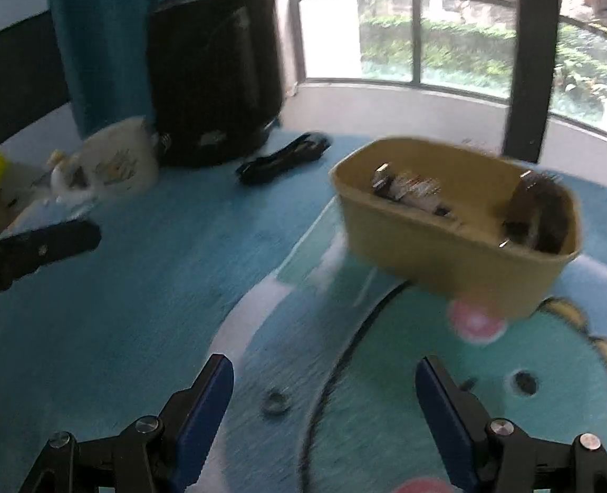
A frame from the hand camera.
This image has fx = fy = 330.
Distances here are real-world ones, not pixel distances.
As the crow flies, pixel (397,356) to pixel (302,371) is 5.0 centimetres.
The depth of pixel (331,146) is 38.4 centimetres.
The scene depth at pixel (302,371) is 15.6 centimetres.
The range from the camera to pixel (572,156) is 125.6 centimetres.
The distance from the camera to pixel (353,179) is 22.6 centimetres.
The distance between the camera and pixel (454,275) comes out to 16.6 centimetres.
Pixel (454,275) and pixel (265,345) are 11.2 centimetres apart.
